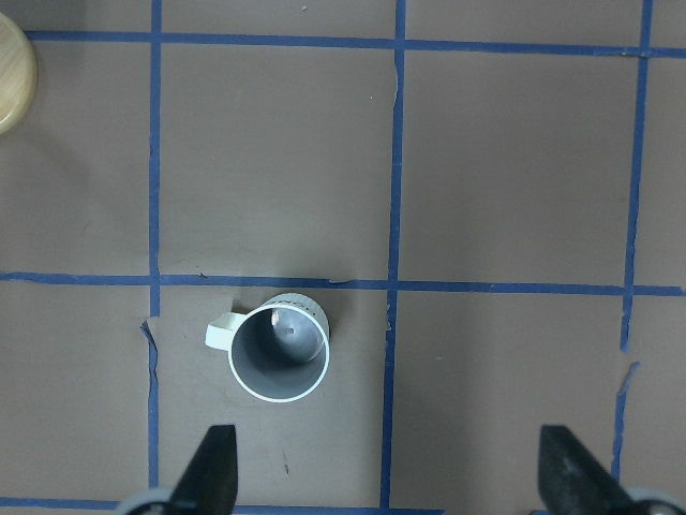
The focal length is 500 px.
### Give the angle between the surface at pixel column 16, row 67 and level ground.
Roughly 6 deg

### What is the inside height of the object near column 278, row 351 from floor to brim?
Roughly 9 centimetres

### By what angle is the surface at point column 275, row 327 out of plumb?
Roughly 88 deg

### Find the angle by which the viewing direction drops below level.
Roughly 87 deg

